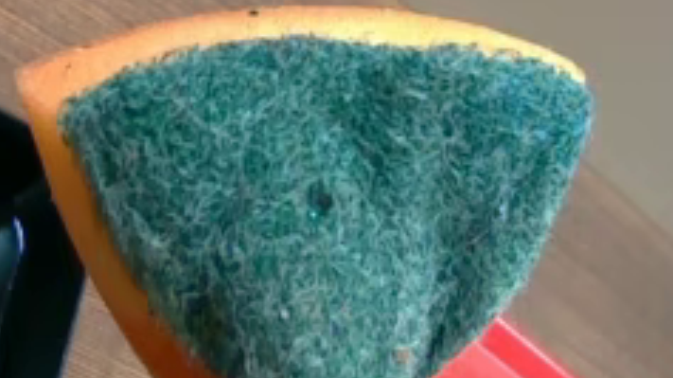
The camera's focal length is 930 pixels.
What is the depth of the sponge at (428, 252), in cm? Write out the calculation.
True span ≈ 3.8 cm
Edges: (201, 364), (566, 184)
Span in the image = √((566 - 201)² + (364 - 184)²) = 407 px
Depth = focal length × true span / span in the image = 930 × 3.8 / 407 = 8.7 cm
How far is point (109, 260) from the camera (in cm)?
8.4
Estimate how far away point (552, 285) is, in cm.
57.8
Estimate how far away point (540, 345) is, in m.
0.544
